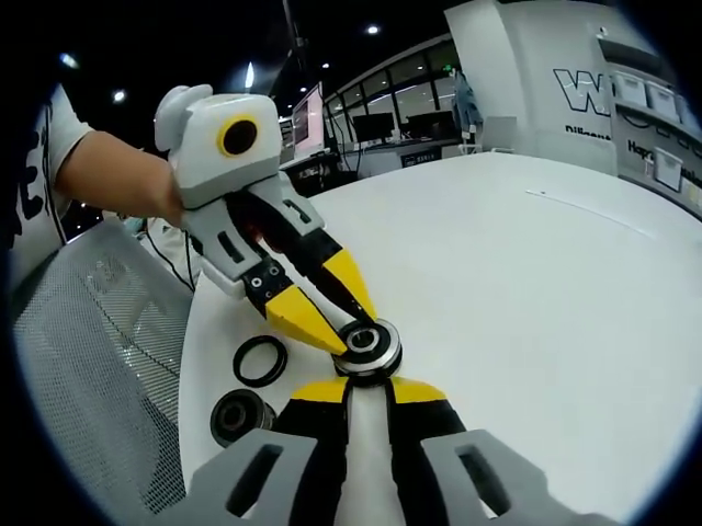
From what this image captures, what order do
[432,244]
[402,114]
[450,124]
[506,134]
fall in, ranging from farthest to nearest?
[402,114] → [450,124] → [506,134] → [432,244]

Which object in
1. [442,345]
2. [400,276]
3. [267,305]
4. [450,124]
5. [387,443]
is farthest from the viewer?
[450,124]

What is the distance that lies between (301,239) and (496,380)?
14.9 centimetres

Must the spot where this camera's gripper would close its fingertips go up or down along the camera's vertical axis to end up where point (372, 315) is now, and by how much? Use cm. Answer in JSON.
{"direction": "up", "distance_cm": 3.3}

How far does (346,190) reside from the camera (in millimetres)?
608

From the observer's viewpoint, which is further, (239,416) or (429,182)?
(429,182)

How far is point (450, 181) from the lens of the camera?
0.481 meters

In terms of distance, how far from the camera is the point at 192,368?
15.7 centimetres

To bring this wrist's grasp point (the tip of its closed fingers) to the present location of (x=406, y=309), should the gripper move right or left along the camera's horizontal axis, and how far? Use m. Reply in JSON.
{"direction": "right", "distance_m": 0.031}

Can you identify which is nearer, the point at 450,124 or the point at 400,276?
the point at 400,276

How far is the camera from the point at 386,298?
0.633 ft

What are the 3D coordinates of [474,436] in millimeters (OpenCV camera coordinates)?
(35, 52, 52)

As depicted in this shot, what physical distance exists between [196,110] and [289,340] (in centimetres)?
17.5

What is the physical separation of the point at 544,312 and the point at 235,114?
242mm

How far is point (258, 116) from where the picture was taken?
0.352 feet

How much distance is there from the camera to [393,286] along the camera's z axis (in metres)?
0.205

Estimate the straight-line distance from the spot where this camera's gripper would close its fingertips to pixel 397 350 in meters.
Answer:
0.023

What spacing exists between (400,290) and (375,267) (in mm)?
50

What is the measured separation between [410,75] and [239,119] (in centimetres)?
383.8

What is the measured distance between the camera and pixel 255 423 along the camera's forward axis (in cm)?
9.6

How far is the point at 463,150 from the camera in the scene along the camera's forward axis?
1871 mm

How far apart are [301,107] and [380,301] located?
85.3 centimetres

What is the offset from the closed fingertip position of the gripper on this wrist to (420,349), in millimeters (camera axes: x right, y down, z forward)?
(34, -10, 15)

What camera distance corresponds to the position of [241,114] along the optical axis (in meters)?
0.098

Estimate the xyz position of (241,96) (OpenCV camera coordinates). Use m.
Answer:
(-0.072, -0.104, 0.097)

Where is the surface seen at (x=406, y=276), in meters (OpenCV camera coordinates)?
(0.042, 0.007, 0.213)
